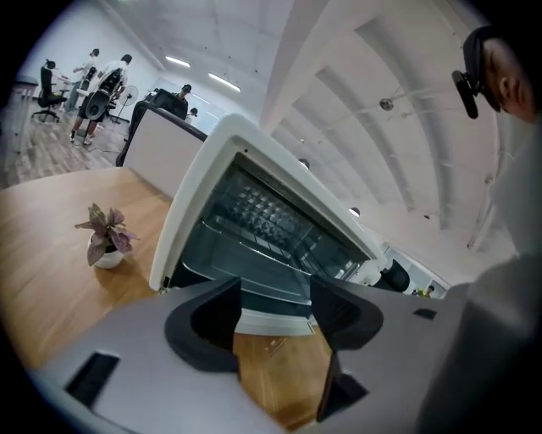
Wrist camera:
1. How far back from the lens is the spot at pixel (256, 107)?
354.3 cm
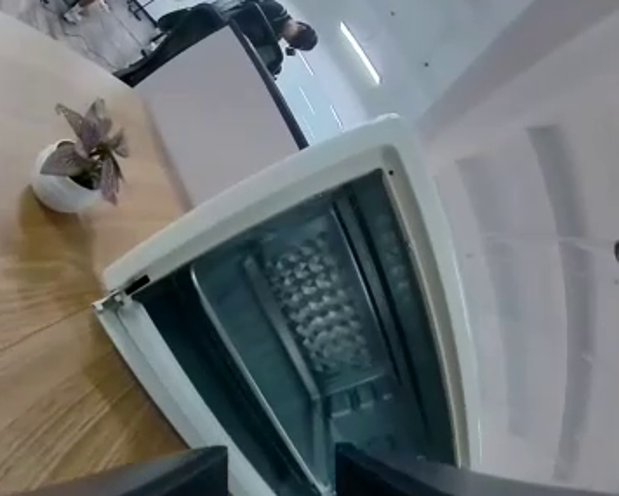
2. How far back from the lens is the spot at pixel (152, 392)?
15.2 cm
